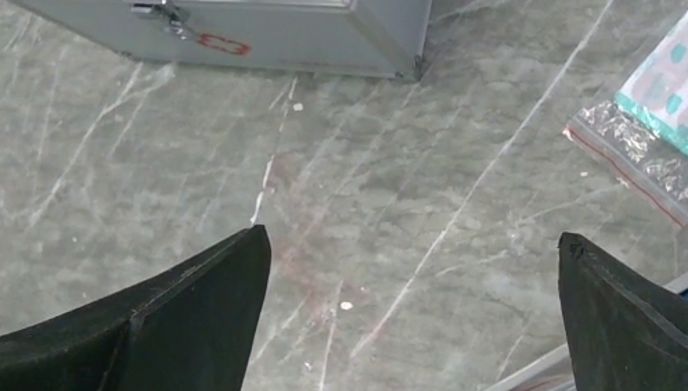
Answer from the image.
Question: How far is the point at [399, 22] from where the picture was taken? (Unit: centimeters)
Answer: 34.9 centimeters from the camera.

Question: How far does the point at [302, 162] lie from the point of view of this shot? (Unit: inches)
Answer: It's 16.7 inches away.

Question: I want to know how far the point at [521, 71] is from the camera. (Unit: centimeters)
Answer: Depth: 37.0 centimeters.

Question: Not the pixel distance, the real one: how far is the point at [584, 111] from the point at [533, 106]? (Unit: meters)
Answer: Around 0.032 meters.

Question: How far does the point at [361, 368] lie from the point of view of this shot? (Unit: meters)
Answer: The depth is 0.387 meters.

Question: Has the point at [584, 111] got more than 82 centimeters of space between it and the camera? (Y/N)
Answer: N.

